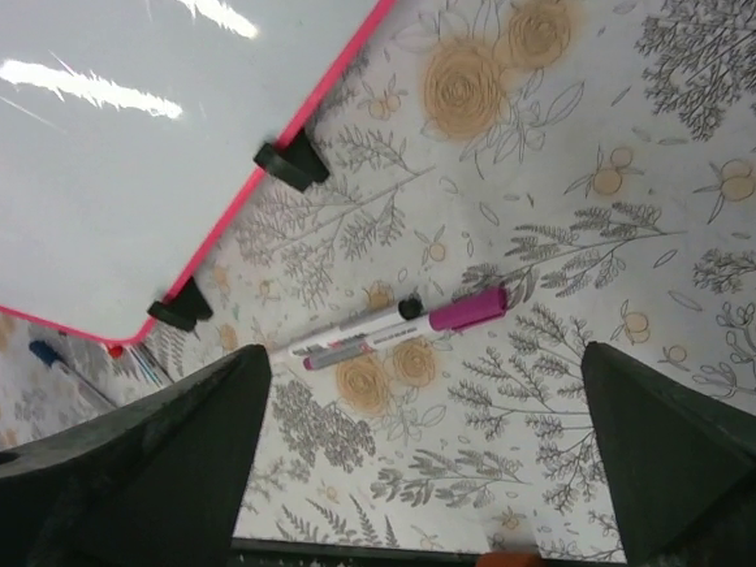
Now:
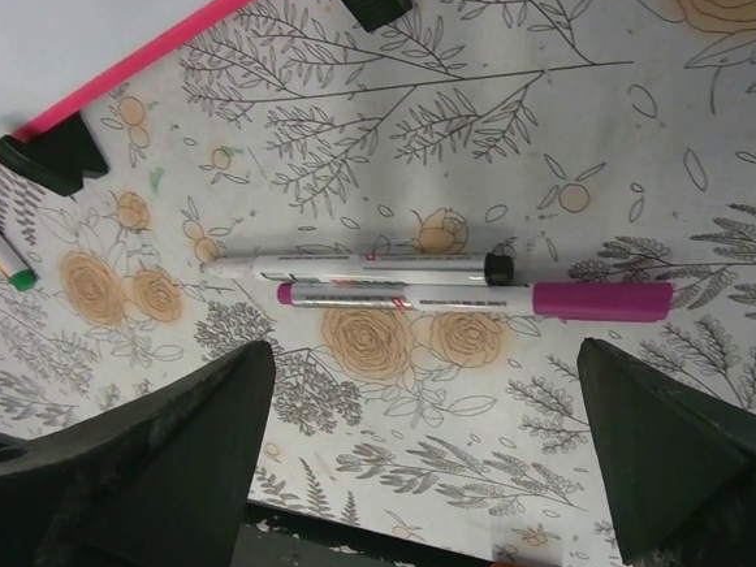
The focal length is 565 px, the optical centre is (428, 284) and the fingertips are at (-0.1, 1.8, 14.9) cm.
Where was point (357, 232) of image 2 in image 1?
[339, 311]
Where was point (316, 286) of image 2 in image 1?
[322, 352]
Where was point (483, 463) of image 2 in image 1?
[455, 462]
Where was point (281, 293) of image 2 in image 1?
[306, 363]
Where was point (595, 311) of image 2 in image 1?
[465, 317]
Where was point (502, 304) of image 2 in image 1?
[415, 330]
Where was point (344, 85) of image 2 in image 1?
[311, 226]
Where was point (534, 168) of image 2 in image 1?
[411, 241]
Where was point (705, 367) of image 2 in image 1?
[551, 340]
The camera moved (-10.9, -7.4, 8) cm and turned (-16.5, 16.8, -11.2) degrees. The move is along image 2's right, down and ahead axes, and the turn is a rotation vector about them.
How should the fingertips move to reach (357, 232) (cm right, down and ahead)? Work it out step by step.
Same point in image 1: (339, 311)
Lens distortion: small
Without the rotation = (339, 311) rotated by (16.5, -16.8, 11.2) degrees = (162, 101)
Shift in x = 162 - 357 = -195 px
Pixels from centre = 162 - 428 = -266 px
Depth = (focal length * move right - pixels from centre * move ahead) / shift = (565 * (-10.9) - (-266) * 8) / (-195) = (-6158.5 - (-2128)) / (-195) = -4030.5 / (-195) = 20.7 cm
Right of the camera = (x - centre x) * depth / focal length = (357 - 428) * 20.7 / 565 = -2.6 cm
Down from the camera = (y - centre y) * depth / focal length = (232 - 284) * 20.7 / 565 = -1.9 cm
Offset = (right, down, depth) - fingertips = (-2.6, -1.9, 20.7) - (-0.1, 1.8, 14.9) = (-2.5, -3.7, 5.8) cm
Would closing now pinch that exact spot? no
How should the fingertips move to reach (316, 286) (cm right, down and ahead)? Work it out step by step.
Same point in image 1: (322, 352)
Lens distortion: small
Without the rotation = (322, 352) rotated by (16.5, -16.8, 11.2) degrees = (136, 144)
Shift in x = 136 - 316 = -180 px
Pixels from centre = 136 - 428 = -292 px
Depth = (focal length * move right - pixels from centre * move ahead) / shift = (565 * (-10.9) - (-292) * 8) / (-180) = (-6158.5 - (-2336)) / (-180) = -3822.5 / (-180) = 21.2 cm
Right of the camera = (x - centre x) * depth / focal length = (316 - 428) * 21.2 / 565 = -4.2 cm
Down from the camera = (y - centre y) * depth / focal length = (286 - 284) * 21.2 / 565 = 0.1 cm
Offset = (right, down, depth) - fingertips = (-4.2, 0.1, 21.2) - (-0.1, 1.8, 14.9) = (-4.1, -1.7, 6.3) cm
Would closing now pinch that exact spot? no
